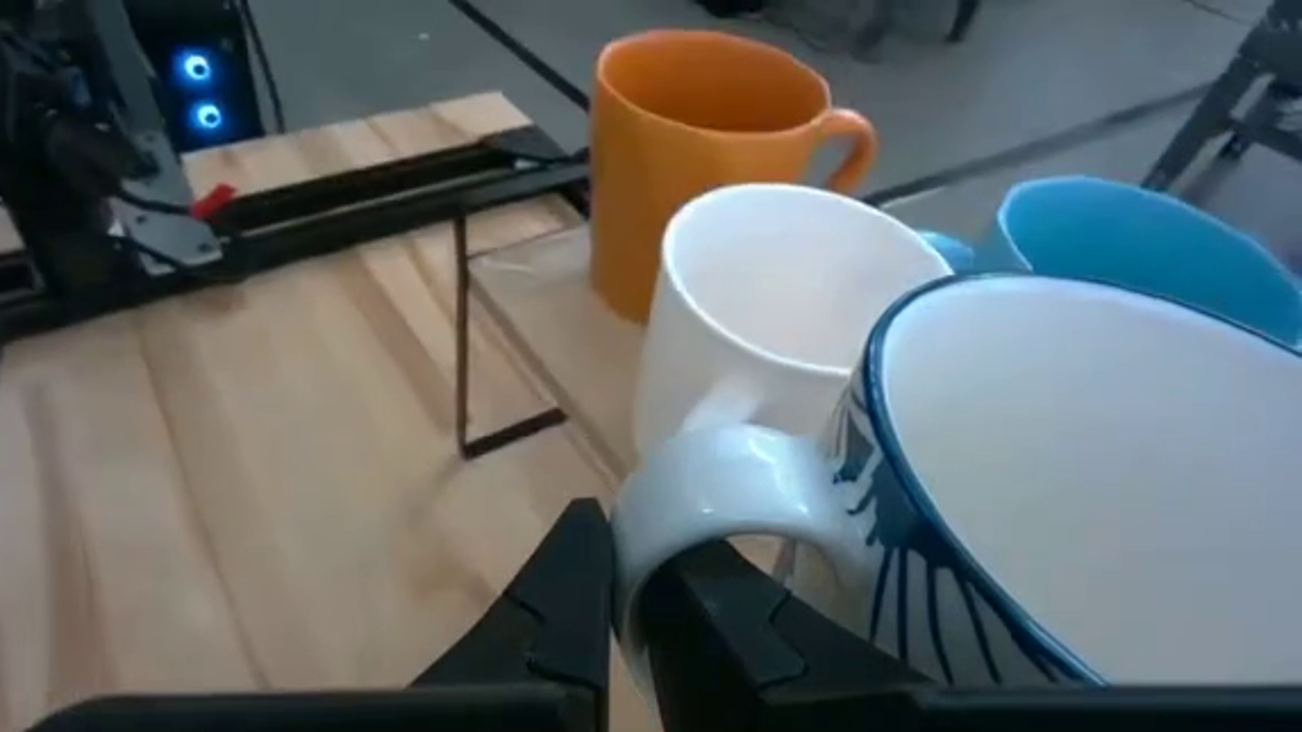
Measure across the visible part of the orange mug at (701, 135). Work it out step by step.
True size ≈ 9.9 cm
Edge pixels: (591, 205), (809, 68)
Size in pixels = √((809 - 591)² + (205 - 68)²) = 257 px
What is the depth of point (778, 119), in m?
0.290
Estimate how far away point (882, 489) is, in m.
0.089
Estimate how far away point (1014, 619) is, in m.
0.076
